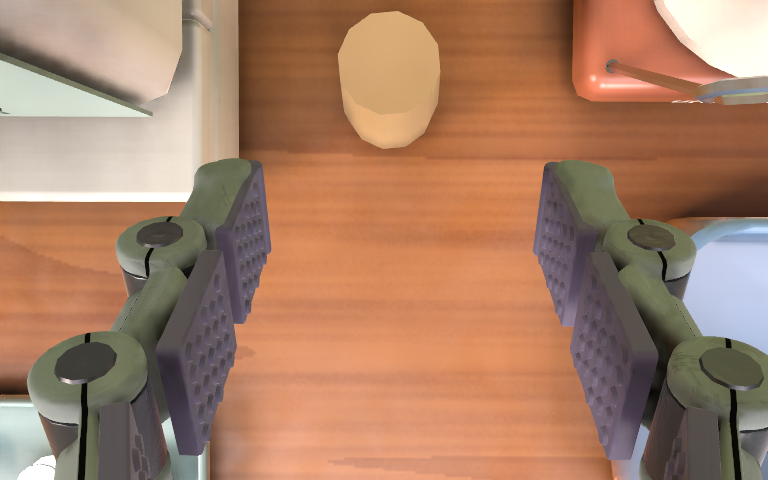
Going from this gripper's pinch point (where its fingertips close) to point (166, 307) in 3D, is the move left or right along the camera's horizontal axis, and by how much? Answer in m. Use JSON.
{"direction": "left", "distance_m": 0.037}

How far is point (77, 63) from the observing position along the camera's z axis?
15.3 centimetres

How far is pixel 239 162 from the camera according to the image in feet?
0.472

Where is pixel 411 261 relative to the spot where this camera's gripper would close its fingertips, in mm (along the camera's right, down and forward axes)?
(8, 8, 152)

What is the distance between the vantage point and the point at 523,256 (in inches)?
11.47

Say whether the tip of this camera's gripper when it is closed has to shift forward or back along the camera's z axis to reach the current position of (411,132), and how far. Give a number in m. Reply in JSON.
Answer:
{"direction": "forward", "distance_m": 0.110}

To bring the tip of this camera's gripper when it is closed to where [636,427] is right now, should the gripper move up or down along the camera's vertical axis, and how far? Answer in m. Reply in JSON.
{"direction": "down", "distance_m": 0.026}

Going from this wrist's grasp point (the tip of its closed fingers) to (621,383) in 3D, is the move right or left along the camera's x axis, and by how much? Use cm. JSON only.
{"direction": "right", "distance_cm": 3.0}

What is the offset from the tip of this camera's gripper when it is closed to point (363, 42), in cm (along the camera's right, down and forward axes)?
(-1.0, -5.8, 6.4)

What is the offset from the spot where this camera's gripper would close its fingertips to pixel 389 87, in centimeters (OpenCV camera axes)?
(-0.2, -4.5, 6.4)

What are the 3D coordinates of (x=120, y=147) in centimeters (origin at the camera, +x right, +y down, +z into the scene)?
(-8.2, -2.9, 22.1)

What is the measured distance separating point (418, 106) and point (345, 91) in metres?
0.022

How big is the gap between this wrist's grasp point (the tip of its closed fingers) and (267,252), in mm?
34

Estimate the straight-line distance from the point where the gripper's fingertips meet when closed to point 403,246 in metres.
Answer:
0.152

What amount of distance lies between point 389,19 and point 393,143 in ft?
0.234

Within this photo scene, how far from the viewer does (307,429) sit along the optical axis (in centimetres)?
29.6

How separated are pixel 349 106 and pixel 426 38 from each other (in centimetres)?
3.8

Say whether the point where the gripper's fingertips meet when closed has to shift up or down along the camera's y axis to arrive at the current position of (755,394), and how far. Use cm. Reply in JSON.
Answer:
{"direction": "down", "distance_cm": 1.8}

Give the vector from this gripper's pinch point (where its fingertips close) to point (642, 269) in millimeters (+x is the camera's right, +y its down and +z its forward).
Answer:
(38, 4, -26)

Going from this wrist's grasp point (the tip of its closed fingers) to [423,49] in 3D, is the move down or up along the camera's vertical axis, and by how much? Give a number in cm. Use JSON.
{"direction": "up", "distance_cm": 5.6}
